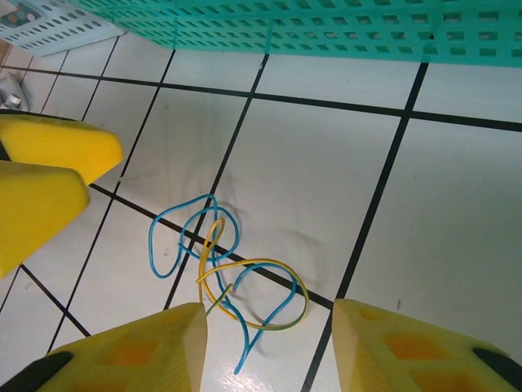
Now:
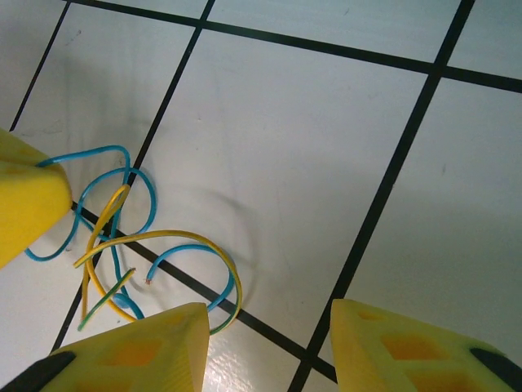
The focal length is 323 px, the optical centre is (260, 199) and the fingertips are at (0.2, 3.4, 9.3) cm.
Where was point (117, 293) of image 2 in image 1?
[222, 300]
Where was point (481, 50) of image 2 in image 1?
[433, 99]
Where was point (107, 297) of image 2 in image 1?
[216, 303]
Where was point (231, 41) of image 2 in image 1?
[272, 105]
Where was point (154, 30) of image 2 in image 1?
[220, 102]
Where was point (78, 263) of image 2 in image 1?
[198, 281]
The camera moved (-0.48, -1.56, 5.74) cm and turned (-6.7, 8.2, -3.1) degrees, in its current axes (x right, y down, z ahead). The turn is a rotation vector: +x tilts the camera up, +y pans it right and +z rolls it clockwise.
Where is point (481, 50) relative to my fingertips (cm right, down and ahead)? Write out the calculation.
Same point in image 1: (433, 99)
Lens distortion: small
Corrected for the turn = (433, 99) rotated by (6.7, -8.2, 3.1) degrees = (389, 72)
Parallax in x = 389 - 481 = -92 px
Pixels from centre = 389 - 260 = 129 px
Depth = (focal length * move right - pixels from centre * move ahead) / parallax = (323 * (-0.48) - 129 * 5.74) / (-92) = (-155.04 - 740.46) / (-92) = -895.5 / (-92) = 9.7 cm
Right of the camera = (x - centre x) * depth / focal length = (481 - 260) * 9.7 / 323 = 6.6 cm
Down from the camera = (y - centre y) * depth / focal length = (50 - 199) * 9.7 / 323 = -4.5 cm
From the fingertips = (right, down, depth) - fingertips = (6.6, -4.5, 9.7) - (0.2, 3.4, 9.3) = (6.4, -7.9, 0.4) cm
Would closing now pinch that exact spot? no
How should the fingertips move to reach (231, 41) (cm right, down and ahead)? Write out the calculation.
Same point in image 1: (272, 105)
Lens distortion: small
Corrected for the turn = (272, 105) rotated by (6.7, -8.2, 3.1) degrees = (232, 61)
Parallax in y = 61 - 41 = 20 px
Pixels from centre = 61 - 199 = -138 px
Depth = (focal length * move down - pixels from centre * move ahead) / parallax = (323 * (-1.56) - (-138) * 5.74) / 20 = (-503.88 - (-792.12)) / 20 = 288.24 / 20 = 14.4 cm
Right of the camera = (x - centre x) * depth / focal length = (231 - 260) * 14.4 / 323 = -1.3 cm
Down from the camera = (y - centre y) * depth / focal length = (41 - 199) * 14.4 / 323 = -7.0 cm
From the fingertips = (right, down, depth) - fingertips = (-1.3, -7.0, 14.4) - (0.2, 3.4, 9.3) = (-1.5, -10.4, 5.1) cm
Would closing now pinch that exact spot? no
